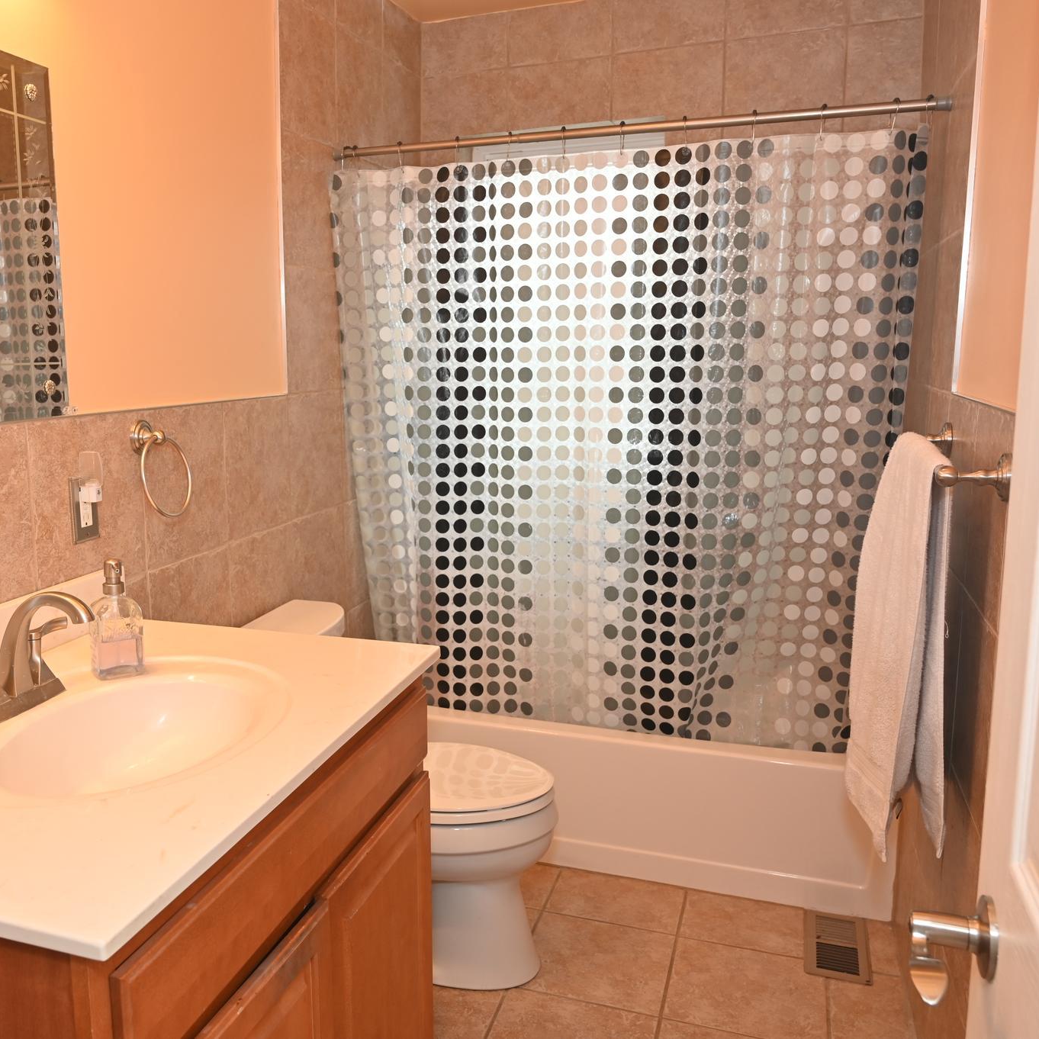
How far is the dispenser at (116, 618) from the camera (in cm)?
162.8
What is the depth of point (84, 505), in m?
1.85
